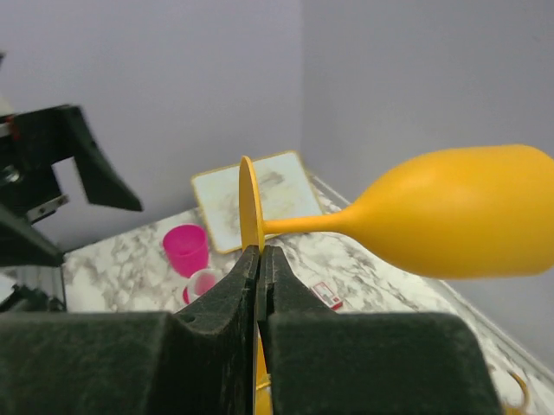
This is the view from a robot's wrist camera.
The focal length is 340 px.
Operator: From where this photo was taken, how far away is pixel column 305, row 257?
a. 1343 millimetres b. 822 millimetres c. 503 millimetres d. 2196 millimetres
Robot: b. 822 millimetres
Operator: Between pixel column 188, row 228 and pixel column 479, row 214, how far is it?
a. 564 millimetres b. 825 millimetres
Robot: a. 564 millimetres
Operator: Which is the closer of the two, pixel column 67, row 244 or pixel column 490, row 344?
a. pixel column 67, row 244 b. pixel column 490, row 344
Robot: b. pixel column 490, row 344
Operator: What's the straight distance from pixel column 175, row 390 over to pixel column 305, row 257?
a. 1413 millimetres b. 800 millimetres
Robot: b. 800 millimetres
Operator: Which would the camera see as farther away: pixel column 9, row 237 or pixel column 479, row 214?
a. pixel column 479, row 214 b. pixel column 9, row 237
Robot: b. pixel column 9, row 237
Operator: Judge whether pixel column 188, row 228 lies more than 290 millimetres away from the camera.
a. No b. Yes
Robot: b. Yes
